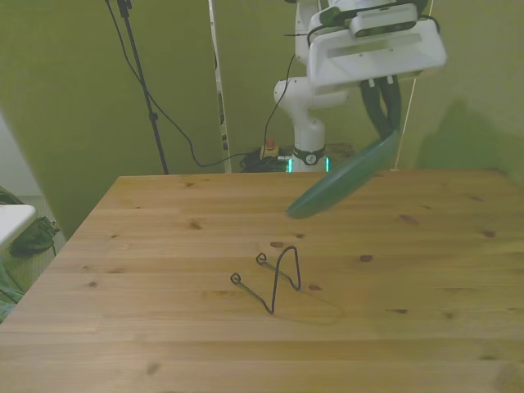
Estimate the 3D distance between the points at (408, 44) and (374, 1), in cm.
7.7
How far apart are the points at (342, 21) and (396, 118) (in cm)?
15.8
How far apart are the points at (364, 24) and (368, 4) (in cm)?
2.4
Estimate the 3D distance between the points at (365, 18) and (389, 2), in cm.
3.6
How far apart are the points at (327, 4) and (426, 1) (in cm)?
16.8
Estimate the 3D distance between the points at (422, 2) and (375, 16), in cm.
14.9
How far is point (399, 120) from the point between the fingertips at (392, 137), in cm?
2.5
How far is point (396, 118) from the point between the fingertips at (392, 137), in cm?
2.8
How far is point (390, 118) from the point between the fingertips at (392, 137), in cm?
2.8
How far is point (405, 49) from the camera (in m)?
0.454
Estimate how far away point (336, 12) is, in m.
0.449
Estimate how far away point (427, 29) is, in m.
0.457
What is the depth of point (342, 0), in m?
0.449
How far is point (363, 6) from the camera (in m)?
0.440
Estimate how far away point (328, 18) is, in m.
0.450
